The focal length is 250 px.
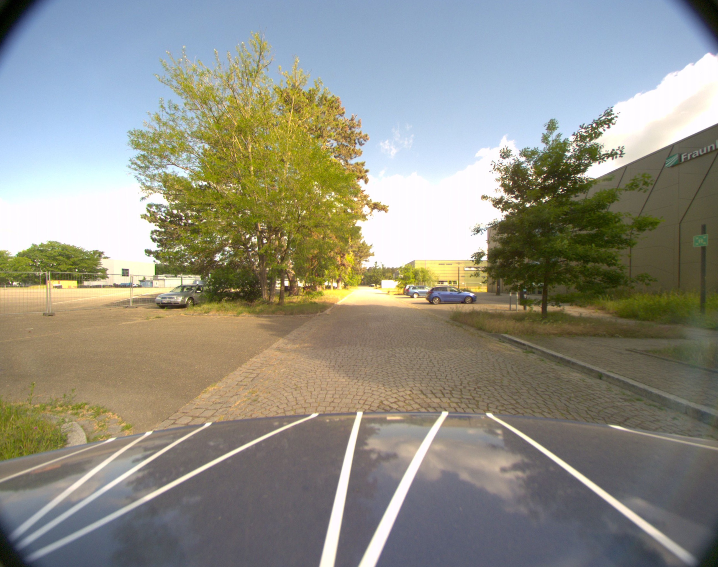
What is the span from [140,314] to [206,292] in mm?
3184

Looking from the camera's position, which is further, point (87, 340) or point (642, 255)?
point (642, 255)

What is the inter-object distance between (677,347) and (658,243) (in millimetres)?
15327

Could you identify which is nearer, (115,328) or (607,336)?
(607,336)

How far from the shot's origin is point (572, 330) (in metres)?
7.62

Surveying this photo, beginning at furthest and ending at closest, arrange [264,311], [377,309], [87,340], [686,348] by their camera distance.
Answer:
[377,309] → [264,311] → [87,340] → [686,348]

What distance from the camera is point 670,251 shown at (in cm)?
1561

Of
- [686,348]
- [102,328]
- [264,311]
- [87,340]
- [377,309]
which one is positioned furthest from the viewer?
[377,309]

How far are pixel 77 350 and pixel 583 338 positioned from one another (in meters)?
13.3

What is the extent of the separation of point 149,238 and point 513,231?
24.3 m

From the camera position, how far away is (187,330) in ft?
28.8

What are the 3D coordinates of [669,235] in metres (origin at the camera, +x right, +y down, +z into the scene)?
(19.21, -3.15, 15.65)

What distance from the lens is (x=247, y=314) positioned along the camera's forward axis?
12.2m

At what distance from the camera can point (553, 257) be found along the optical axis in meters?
7.78

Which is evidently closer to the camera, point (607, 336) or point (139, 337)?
point (607, 336)

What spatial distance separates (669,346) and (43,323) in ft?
68.5

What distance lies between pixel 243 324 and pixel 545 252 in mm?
11246

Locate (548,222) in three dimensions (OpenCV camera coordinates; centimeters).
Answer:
(566, -192, 759)

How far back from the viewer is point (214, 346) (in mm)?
6693

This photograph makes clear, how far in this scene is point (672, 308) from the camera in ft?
30.9

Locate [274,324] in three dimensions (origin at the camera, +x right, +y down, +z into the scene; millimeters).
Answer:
(-3605, 1575, 10543)

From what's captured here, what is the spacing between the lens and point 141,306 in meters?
16.9

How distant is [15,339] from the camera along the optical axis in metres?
7.40
